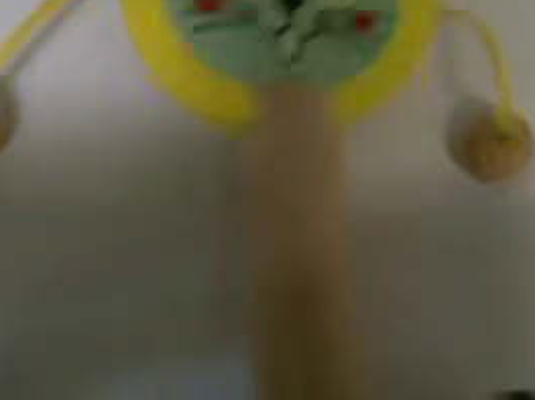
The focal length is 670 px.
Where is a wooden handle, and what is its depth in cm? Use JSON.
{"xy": [300, 313], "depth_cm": 10.5}
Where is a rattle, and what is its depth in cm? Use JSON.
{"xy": [287, 11], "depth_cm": 11.1}
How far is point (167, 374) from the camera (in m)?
0.11
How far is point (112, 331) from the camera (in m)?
0.11
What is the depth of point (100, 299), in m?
0.11
